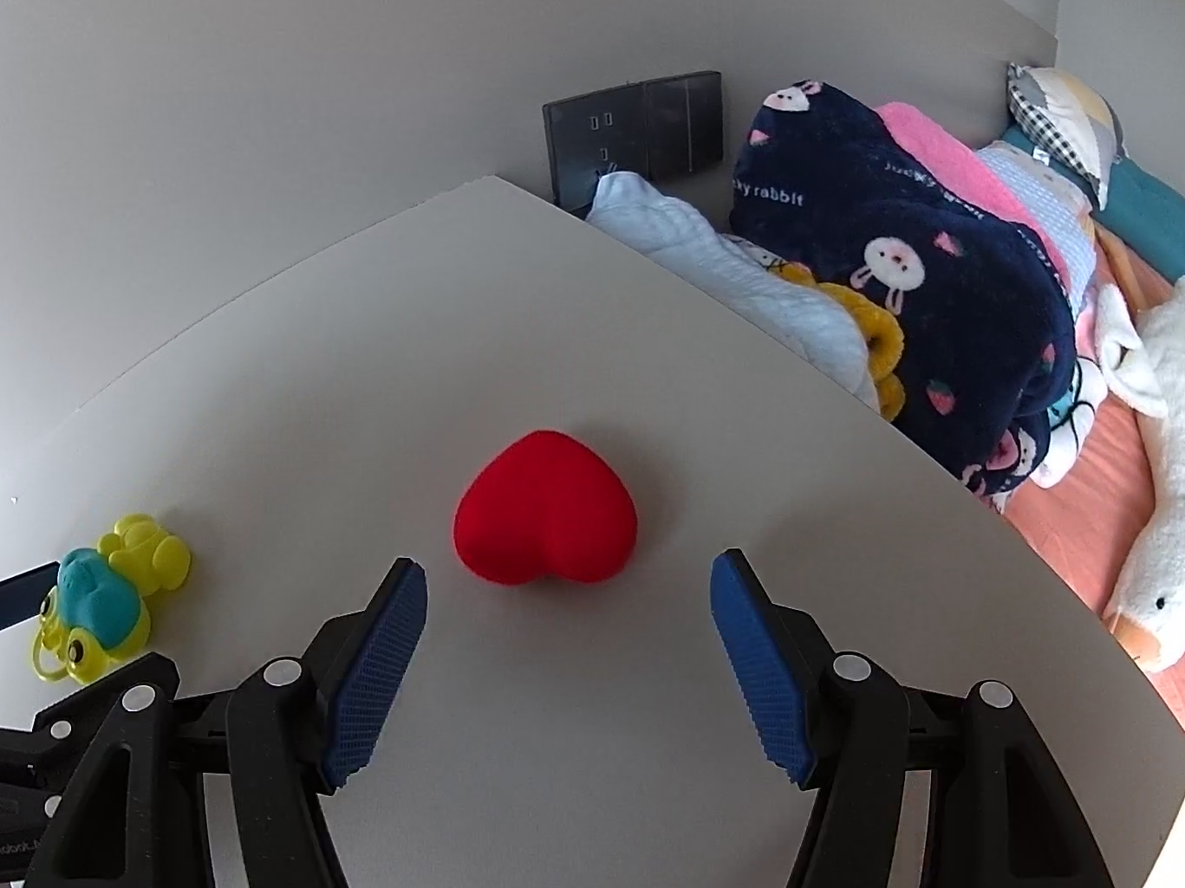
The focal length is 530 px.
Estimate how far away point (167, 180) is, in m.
0.196
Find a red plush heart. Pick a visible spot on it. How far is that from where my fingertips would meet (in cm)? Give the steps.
Where the fingertips would meet: at (573, 576), depth ≈ 12.9 cm
Red plush heart: at (547, 510), depth ≈ 13.3 cm
Ahead = object depth - fingertip depth = 13.3 - 12.9 = 0.4 cm
Right of the fingertips ≈ -0.6 cm
Down from the fingertips ≈ -1.6 cm
Distance = √(ahead² + right² + down²) = √(0.4² + (-0.6)² + (-1.6)²) = 1.8 cm
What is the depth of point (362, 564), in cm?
15.2
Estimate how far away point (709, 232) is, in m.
0.349
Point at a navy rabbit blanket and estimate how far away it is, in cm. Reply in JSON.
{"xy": [826, 189], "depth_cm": 31.5}
